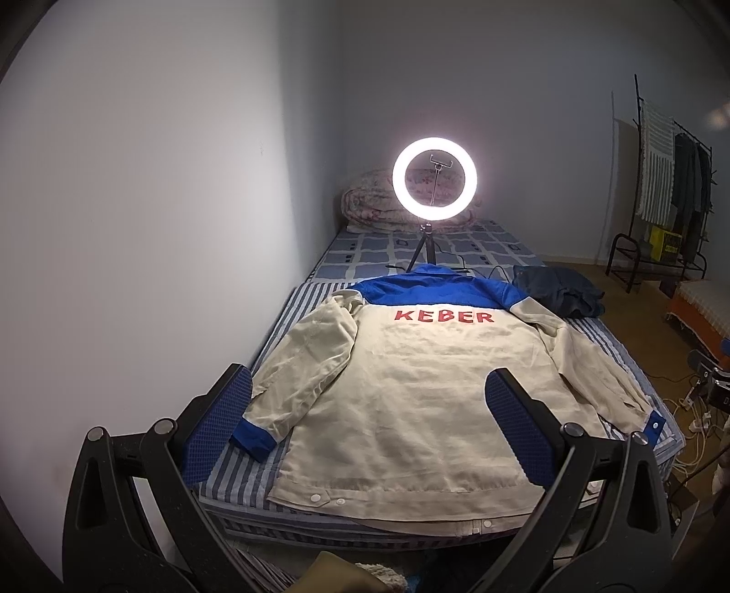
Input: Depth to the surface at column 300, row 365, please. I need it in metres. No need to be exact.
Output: 0.58 m
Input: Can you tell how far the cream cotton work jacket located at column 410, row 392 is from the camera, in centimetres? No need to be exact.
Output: 52 cm
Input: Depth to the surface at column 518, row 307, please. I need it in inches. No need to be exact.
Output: 28 in
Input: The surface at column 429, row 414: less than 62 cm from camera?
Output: Yes
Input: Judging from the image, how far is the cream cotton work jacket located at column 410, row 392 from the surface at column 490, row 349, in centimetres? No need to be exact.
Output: 24 cm
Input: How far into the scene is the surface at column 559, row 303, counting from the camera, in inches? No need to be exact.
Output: 28 in
